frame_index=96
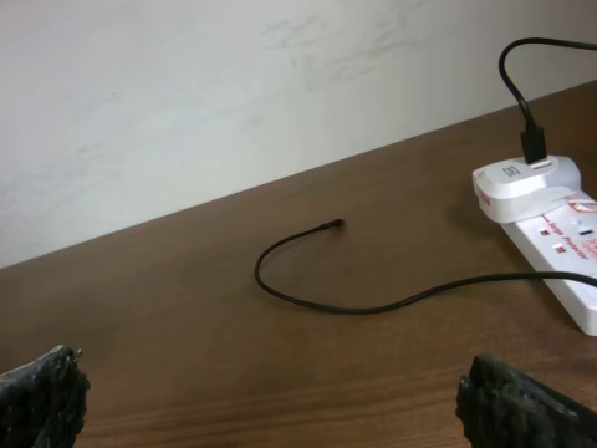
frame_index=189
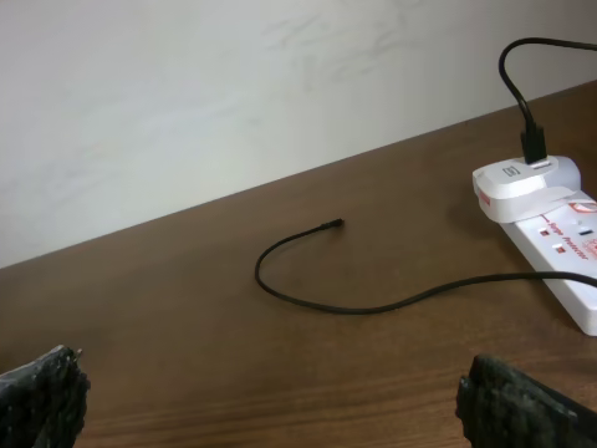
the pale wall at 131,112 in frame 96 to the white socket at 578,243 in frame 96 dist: 21.8 inches
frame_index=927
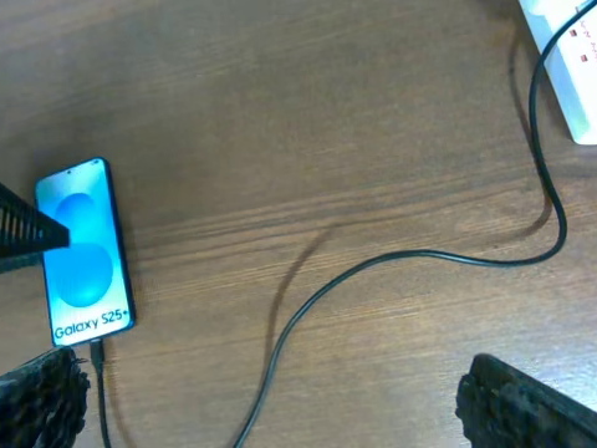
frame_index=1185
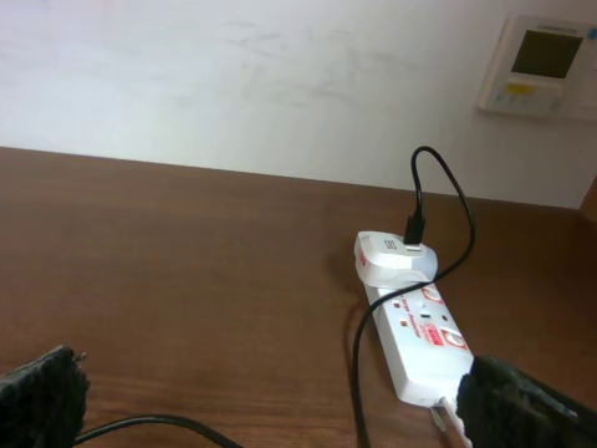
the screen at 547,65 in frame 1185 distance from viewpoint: 22.2 inches
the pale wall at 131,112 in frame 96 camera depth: 22.6 inches
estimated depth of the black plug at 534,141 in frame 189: 12.8 inches
